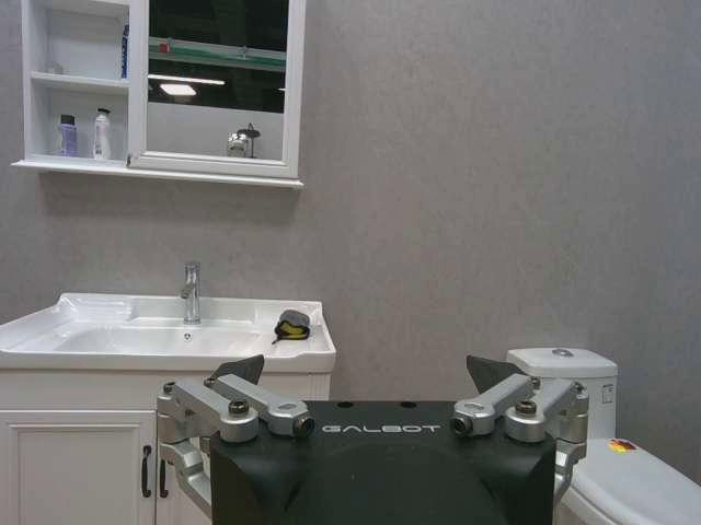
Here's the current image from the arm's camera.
As far as I can tell, point (650, 305) is 159 cm from the camera.
Looking through the camera, point (188, 131) is about 124 cm away.
Taking depth into account, point (549, 230) and point (650, 305) are 51 cm apart.
From point (188, 131) to point (410, 70) it is 72 cm.
distance from point (213, 129) to point (594, 171) is roughly 129 cm
Along the camera's viewing axis, point (594, 171) is 150 cm out.
Measured from the camera, the farther of point (549, 230) and point (213, 129) is point (549, 230).
The range from the camera to point (410, 70) is 138 cm.
